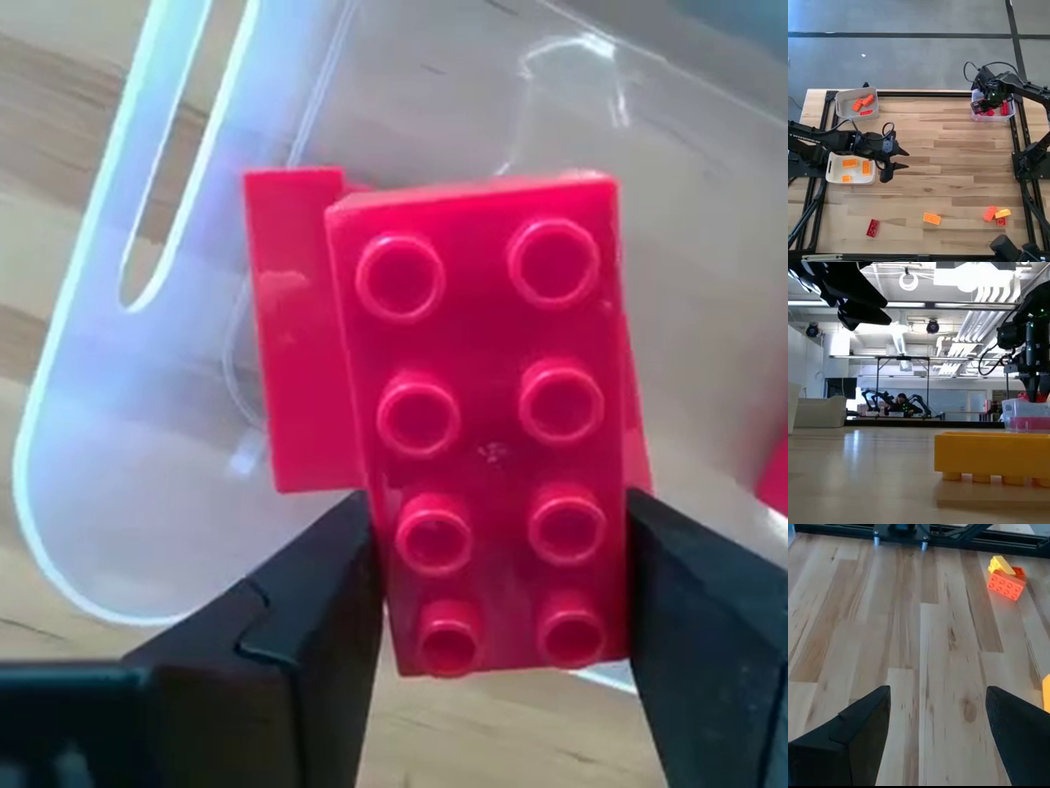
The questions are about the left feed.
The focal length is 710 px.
[INFO] lateral and vertical fingertip move to the red block at pixel (x=484, y=375): left 5 millimeters, then up 29 millimeters
[INFO] the red block at pixel (x=484, y=375) depth: 82 millimeters
